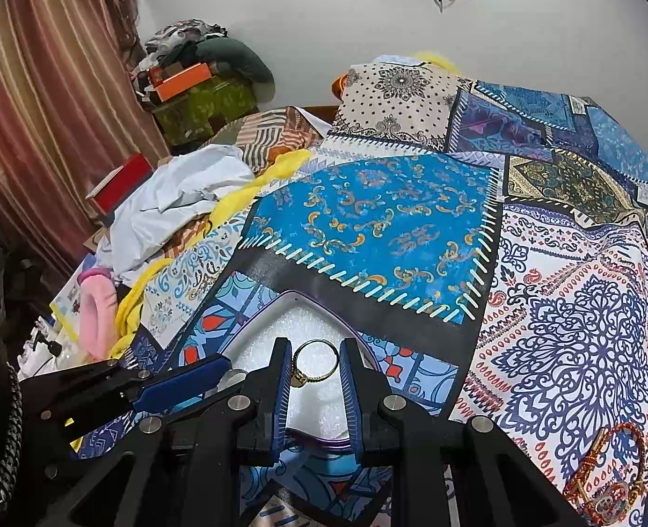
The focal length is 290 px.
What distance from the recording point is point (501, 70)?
0.882 m

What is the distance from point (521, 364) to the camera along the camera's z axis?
0.128 meters

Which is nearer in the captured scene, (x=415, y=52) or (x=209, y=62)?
(x=415, y=52)

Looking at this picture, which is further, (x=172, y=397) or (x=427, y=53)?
(x=427, y=53)

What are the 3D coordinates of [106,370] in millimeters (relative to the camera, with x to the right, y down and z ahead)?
(-118, 57, 116)

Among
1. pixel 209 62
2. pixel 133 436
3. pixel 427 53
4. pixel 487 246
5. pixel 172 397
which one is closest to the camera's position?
pixel 133 436

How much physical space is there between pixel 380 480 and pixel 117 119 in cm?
185.7

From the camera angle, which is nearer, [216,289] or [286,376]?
[286,376]

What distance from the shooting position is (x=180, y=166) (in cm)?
74.6

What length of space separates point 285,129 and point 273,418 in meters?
0.956

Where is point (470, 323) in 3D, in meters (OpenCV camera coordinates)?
(0.101, 0.040, 0.177)

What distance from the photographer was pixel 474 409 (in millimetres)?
122

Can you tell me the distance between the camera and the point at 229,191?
649 millimetres

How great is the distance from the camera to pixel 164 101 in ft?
3.784

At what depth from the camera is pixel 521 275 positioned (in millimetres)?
188

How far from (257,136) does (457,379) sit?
964 millimetres

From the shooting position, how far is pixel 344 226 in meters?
0.250

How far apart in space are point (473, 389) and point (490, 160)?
318 mm

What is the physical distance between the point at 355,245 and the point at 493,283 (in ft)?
0.383

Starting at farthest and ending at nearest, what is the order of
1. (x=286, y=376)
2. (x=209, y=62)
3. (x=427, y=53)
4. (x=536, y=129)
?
(x=209, y=62)
(x=427, y=53)
(x=536, y=129)
(x=286, y=376)

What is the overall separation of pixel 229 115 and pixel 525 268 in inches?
61.43

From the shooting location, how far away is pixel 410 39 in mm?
974

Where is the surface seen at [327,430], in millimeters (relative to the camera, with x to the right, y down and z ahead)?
(3, 81, 124)
